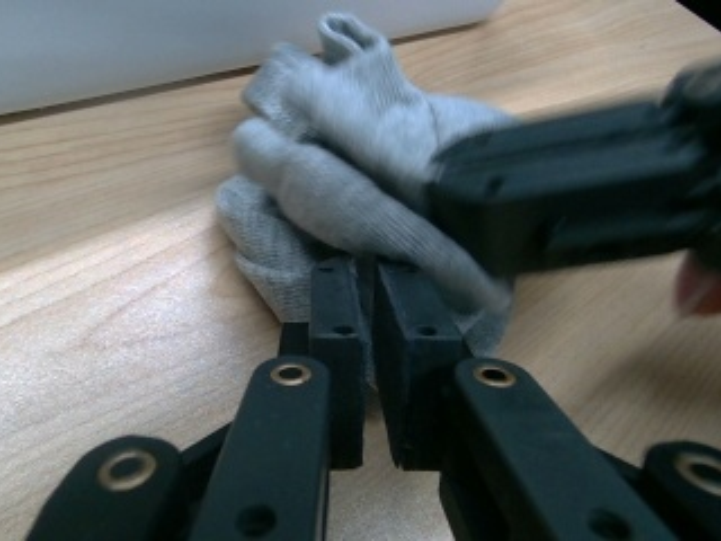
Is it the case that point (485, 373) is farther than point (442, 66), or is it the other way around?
point (442, 66)

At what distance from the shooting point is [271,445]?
53 mm

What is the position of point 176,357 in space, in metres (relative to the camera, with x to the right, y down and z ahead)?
(-0.040, 0.019, 0.102)

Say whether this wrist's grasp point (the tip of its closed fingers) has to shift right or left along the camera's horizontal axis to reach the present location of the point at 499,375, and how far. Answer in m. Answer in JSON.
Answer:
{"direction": "right", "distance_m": 0.019}

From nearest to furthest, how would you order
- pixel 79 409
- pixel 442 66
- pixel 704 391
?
pixel 79 409 < pixel 704 391 < pixel 442 66

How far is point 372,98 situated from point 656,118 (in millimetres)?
49

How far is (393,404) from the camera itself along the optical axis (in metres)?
0.077

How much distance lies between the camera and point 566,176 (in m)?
0.079

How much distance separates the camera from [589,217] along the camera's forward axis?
0.081 meters

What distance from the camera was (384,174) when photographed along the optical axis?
0.092 meters

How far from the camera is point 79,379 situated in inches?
3.63

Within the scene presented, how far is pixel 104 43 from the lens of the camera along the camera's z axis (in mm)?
120

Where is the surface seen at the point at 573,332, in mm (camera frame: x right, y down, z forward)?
(62, 18, 150)

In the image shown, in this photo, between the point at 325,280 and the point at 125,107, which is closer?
the point at 325,280

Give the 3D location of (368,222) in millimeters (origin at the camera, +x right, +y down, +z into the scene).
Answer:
(1, -9, 87)

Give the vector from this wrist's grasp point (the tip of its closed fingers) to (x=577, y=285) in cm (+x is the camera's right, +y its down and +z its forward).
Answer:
(7.0, -0.2, 5.1)

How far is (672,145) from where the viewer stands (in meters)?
0.079

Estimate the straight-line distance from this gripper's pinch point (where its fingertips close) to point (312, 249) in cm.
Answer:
1.9

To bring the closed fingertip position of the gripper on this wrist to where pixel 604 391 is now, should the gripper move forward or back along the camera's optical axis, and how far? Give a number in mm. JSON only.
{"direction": "forward", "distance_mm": 29}

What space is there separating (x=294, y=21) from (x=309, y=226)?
0.100 metres

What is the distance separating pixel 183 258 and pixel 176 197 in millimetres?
20

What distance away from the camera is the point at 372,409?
0.102m

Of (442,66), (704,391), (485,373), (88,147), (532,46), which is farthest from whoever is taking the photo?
(532,46)

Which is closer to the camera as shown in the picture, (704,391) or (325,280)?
(325,280)

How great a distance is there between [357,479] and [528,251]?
57 millimetres

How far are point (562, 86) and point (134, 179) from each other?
0.209 metres
